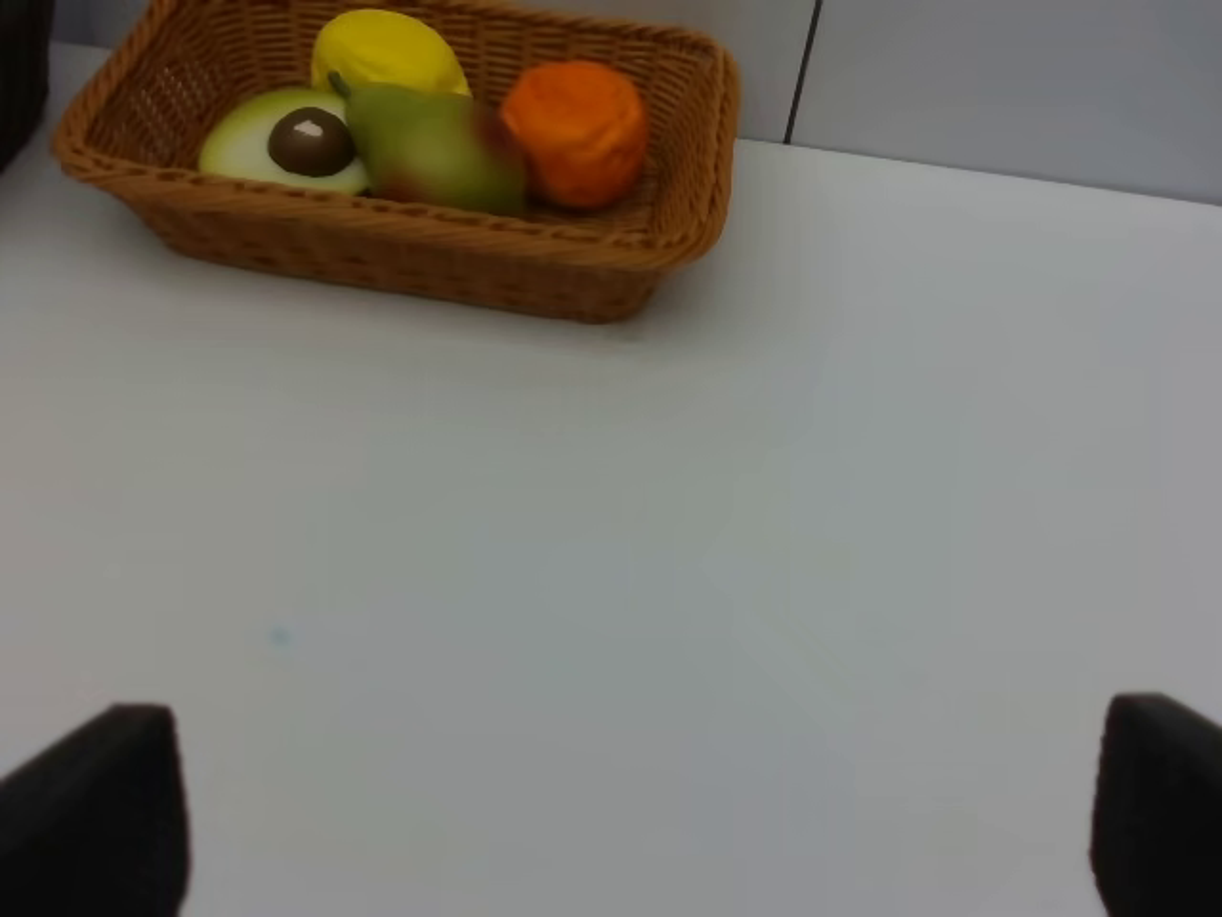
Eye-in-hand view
Locate the tan basket at <197, 56> first; is the orange at <575, 113> on its left or right side in the image?
=> right
Which way, left or right, should the lemon be dragged across the image to reach the orange at <575, 113>?
=> right
Is the orange at <575, 113> too big across to fit between gripper fingers set to 10 cm?
=> No
